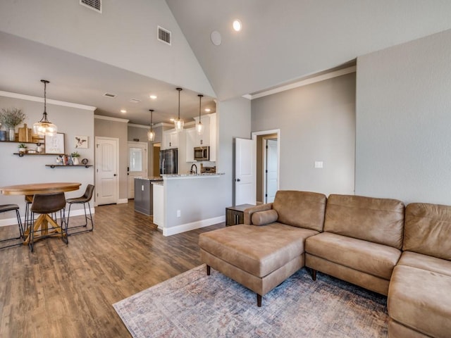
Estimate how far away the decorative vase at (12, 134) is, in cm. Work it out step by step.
Endpoints: (11, 127), (11, 141)
True size ~ 28.9 cm
Size in pixels = 141 - 127 = 14 px
Focal length ~ 210 px
Distance from the camera = focal length * true size / size in pixels = 210 * 28.9 / 14 = 433.5 cm
